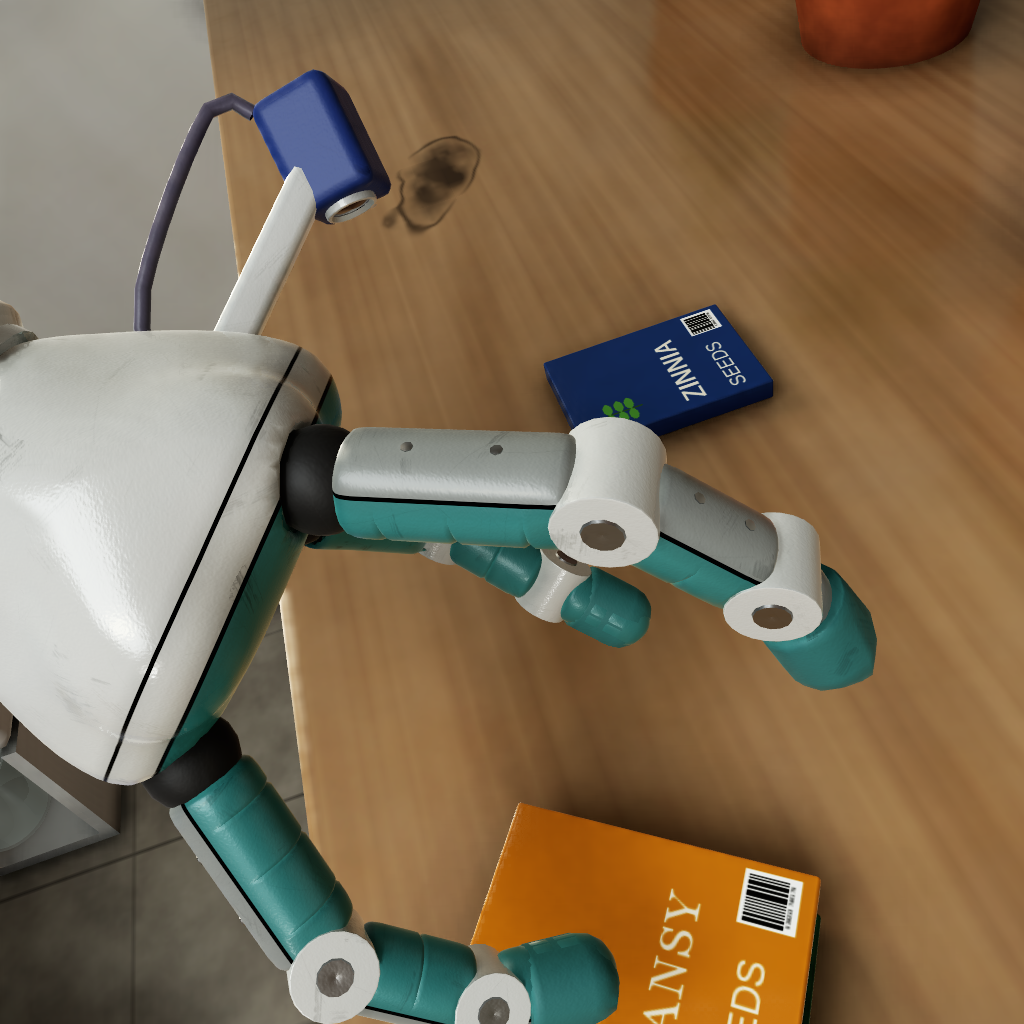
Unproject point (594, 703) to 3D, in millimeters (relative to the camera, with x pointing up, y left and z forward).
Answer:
(-66, -28, 326)

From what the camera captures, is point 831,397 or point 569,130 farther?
point 569,130

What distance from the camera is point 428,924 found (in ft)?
0.94

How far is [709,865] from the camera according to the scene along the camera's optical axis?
253mm

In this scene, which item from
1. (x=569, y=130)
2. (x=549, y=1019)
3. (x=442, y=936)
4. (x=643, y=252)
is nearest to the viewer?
(x=549, y=1019)

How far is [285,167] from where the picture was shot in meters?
0.19

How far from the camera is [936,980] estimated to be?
251 mm

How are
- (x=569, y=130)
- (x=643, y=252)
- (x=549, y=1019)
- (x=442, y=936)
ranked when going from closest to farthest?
(x=549, y=1019) → (x=442, y=936) → (x=643, y=252) → (x=569, y=130)

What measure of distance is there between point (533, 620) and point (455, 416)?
4.89 inches

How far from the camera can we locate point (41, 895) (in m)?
1.34

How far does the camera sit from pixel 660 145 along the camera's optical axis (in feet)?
1.83

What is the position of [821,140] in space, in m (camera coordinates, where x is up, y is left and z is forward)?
(0.207, -0.172, 0.526)

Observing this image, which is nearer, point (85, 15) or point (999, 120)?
point (999, 120)

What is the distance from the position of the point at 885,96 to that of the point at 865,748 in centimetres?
41.2

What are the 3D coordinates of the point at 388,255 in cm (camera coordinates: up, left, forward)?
(14.7, 7.1, 53.9)

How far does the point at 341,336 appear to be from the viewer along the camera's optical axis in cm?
49.7

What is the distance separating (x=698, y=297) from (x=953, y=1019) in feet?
1.05

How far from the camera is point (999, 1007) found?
0.24 meters

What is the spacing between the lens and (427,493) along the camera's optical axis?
0.15 m

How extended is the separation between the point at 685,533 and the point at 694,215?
1.300ft

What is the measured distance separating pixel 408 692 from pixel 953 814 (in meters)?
0.18

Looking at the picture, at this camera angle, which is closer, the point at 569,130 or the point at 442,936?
the point at 442,936

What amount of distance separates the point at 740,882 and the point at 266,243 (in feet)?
0.64
